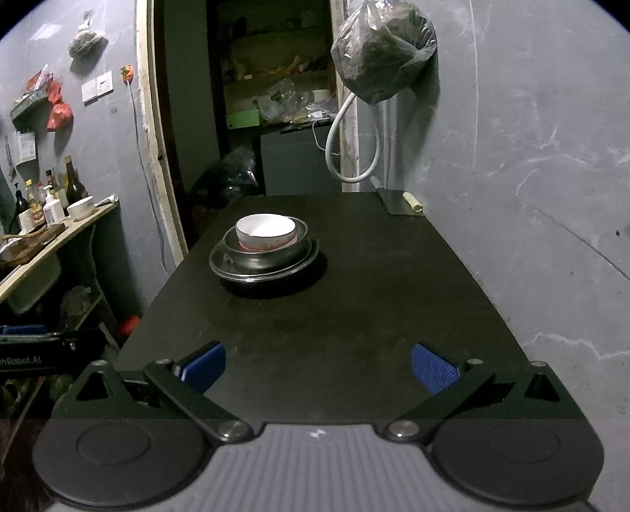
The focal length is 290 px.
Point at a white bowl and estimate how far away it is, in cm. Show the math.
Pixel: (261, 232)
Edges: (236, 232), (296, 232)
Size in pixels = 296 - 236 = 60 px
Real size ~ 8.3 cm
Depth = focal length * real size / size in pixels = 290 * 8.3 / 60 = 40.1 cm
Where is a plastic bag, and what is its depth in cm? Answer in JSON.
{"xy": [386, 43], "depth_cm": 39.2}
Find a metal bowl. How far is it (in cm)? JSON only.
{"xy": [259, 262], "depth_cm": 38.5}
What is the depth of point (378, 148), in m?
0.843
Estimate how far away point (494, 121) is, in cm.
29.0
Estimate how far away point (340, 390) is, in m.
0.254
